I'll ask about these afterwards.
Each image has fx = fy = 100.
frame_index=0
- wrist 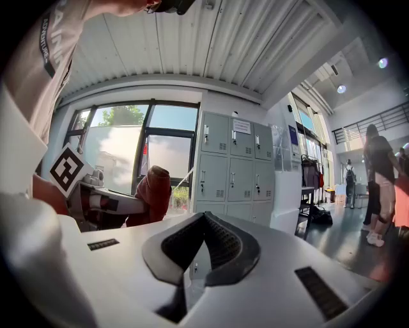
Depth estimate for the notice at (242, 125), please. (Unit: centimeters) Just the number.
99.6

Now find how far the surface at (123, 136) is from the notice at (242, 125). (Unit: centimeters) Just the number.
197.1

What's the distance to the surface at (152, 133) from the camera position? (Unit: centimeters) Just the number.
151.3

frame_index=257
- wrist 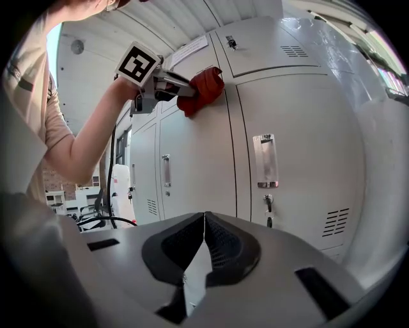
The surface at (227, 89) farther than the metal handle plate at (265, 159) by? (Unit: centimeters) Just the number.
3.8

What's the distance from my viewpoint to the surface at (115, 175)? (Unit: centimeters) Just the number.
112.2

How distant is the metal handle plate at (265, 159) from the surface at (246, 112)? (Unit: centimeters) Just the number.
11.2

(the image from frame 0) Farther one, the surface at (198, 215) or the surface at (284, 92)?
surface at (284, 92)

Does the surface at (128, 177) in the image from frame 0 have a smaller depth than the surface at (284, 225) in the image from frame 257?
No.

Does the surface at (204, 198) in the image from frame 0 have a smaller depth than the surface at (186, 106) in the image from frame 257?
No.

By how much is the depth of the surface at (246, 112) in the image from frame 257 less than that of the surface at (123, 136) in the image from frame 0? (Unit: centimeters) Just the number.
125.2

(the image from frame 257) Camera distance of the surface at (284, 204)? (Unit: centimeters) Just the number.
15.2

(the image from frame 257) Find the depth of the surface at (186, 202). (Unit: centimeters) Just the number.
26.8

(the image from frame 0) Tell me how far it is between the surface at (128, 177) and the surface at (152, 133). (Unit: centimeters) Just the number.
84.9

